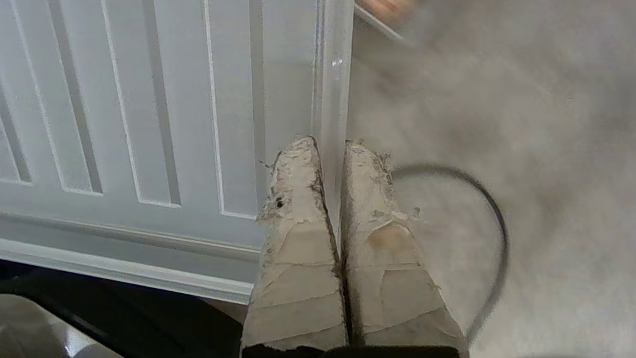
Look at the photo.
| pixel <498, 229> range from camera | 53 centimetres. |
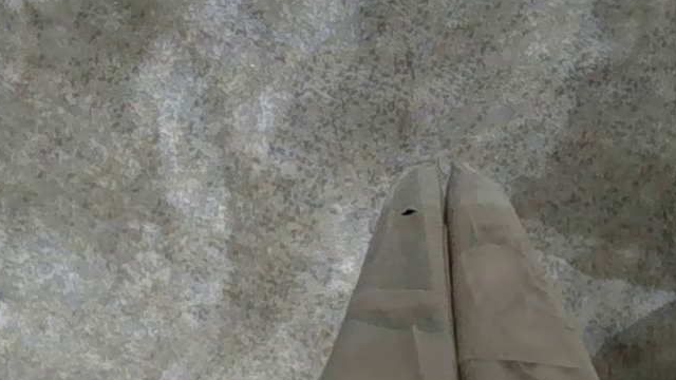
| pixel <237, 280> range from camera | 49 centimetres. |
